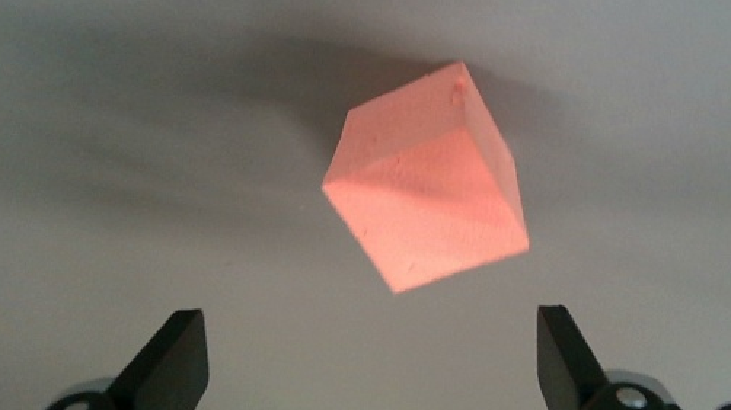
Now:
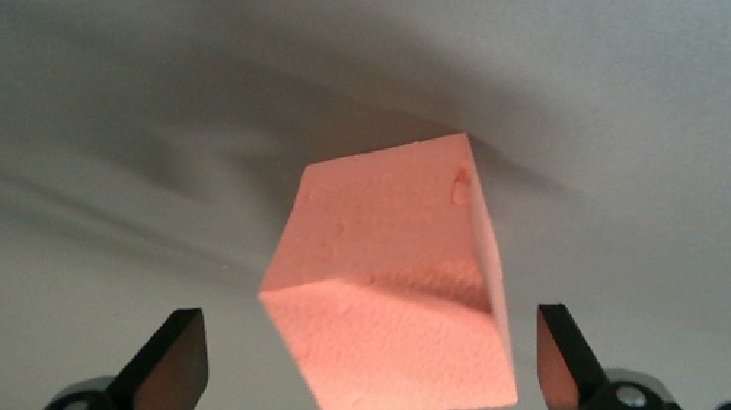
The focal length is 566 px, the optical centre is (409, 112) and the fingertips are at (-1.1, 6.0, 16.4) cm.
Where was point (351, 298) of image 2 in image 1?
[386, 176]
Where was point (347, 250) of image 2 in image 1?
[379, 148]
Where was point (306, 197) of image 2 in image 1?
[349, 128]
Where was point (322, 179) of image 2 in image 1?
[360, 115]
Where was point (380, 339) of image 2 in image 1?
[417, 211]
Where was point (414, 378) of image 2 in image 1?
[447, 241]
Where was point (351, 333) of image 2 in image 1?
[395, 209]
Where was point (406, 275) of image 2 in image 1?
[422, 151]
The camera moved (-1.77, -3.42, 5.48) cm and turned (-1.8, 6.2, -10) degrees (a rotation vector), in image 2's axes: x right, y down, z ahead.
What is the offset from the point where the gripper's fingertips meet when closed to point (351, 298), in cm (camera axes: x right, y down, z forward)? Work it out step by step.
Match in image 1: (386, 176)
Lens distortion: small
With the camera's turn undone = (386, 176) rotated by (1.8, -6.2, 10) degrees = (315, 148)
Parallax in y = 148 − 298 = -150 px
Pixels from centre = 148 − 112 = 36 px
Depth = (focal length × move down − pixels from centre × move ahead) / parallax = (566 × (-3.42) − 36 × 5.48) / (-150) = (-1935.72 − 197.28) / (-150) = -2133 / (-150) = 14.2 cm
Right of the camera = (x − centre x) × depth / focal length = (351 − 409) × 14.2 / 566 = -1.5 cm
Down from the camera = (y − centre y) × depth / focal length = (298 − 112) × 14.2 / 566 = 4.7 cm
Offset = (right, down, depth) − fingertips = (-1.5, 4.7, 14.2) − (-1.1, 6.0, 16.4) = (-0.4, -1.3, -2.2) cm
Between the fingers? maybe
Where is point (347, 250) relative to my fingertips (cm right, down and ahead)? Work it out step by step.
Match in image 1: (379, 148)
Lens distortion: small
With the camera's turn undone = (379, 148) rotated by (1.8, -6.2, 10) degrees = (313, 119)
Parallax in y = 119 − 250 = -131 px
Pixels from centre = 119 − 112 = 7 px
Depth = (focal length × move down − pixels from centre × move ahead) / parallax = (566 × (-3.42) − 7 × 5.48) / (-131) = (-1935.72 − 38.36) / (-131) = -1974.08 / (-131) = 15.1 cm
Right of the camera = (x − centre x) × depth / focal length = (347 − 409) × 15.1 / 566 = -1.7 cm
Down from the camera = (y − centre y) × depth / focal length = (250 − 112) × 15.1 / 566 = 3.7 cm
Offset = (right, down, depth) − fingertips = (-1.7, 3.7, 15.1) − (-1.1, 6.0, 16.4) = (-0.6, -2.3, -1.3) cm
Between the fingers? no
